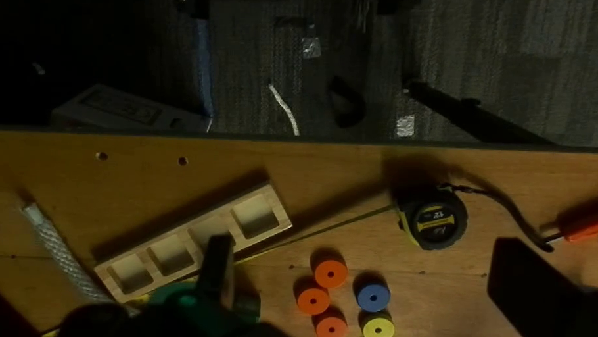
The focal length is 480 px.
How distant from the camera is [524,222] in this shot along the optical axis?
0.51 metres

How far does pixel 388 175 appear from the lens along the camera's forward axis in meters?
0.49

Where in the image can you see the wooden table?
(443, 292)

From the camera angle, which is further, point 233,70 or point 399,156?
point 233,70

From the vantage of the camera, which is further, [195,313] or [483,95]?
[483,95]

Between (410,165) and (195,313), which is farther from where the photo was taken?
(410,165)

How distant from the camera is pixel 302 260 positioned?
521mm

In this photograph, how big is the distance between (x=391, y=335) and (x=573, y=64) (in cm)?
109.7

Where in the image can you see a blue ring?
(373, 297)

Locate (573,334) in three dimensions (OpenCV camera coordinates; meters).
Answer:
(0.054, 0.033, 0.097)

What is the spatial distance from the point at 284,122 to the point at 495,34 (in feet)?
1.94

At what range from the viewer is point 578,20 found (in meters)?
1.29

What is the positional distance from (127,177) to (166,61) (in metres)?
0.86

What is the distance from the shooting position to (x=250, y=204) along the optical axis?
487 mm

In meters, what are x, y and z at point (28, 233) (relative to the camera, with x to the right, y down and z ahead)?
(-0.288, 0.070, 0.496)

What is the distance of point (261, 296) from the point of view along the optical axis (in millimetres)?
536

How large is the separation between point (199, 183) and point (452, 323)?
328mm

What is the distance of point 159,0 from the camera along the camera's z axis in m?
1.22

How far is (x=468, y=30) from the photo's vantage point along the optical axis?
128.6cm
